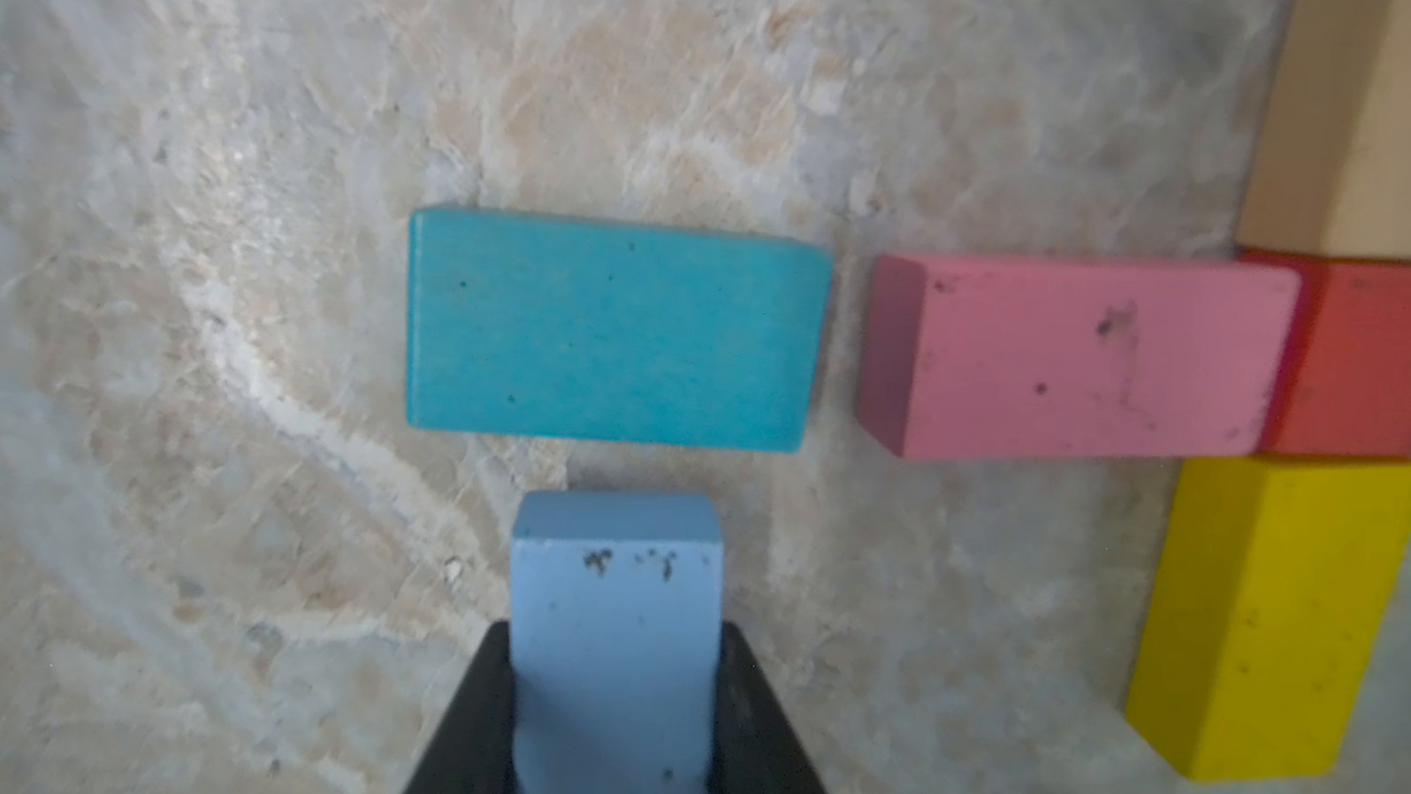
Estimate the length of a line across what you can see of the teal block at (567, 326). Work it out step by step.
Actual size ≈ 6.0 cm
Edges: (407, 316), (819, 344)
Size in pixels = √((819 - 407)² + (344 - 316)²) = 413 px
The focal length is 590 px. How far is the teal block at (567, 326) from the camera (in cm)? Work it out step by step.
Depth = focal length · actual size / size in pixels = 590 · 6.0 / 413 = 8.6 cm
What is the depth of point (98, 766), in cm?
11.1
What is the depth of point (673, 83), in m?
0.093
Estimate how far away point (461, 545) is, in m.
0.108
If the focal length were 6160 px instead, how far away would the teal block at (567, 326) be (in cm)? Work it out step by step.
Depth = focal length · actual size / size in pixels = 6160 · 6.0 / 413 = 89.5 cm
